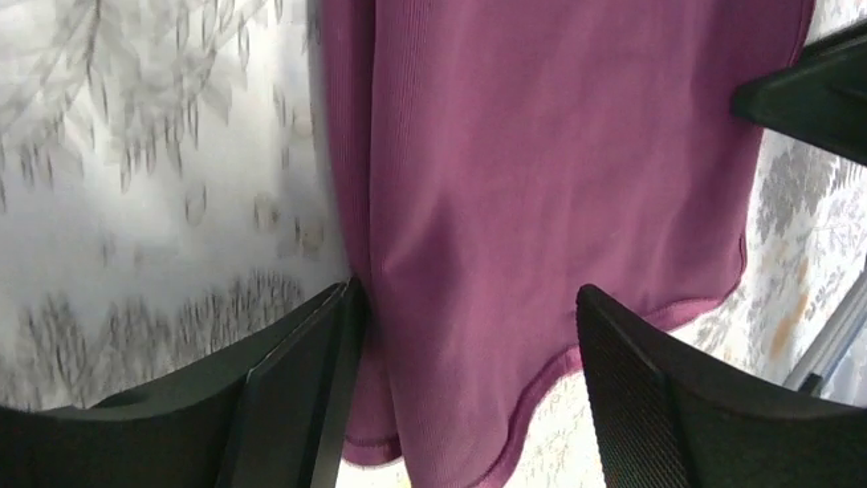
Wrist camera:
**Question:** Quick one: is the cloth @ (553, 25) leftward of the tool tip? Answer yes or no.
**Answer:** No

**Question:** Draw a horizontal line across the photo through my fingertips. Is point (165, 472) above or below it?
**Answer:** Below

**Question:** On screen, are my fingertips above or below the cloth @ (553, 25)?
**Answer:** Below

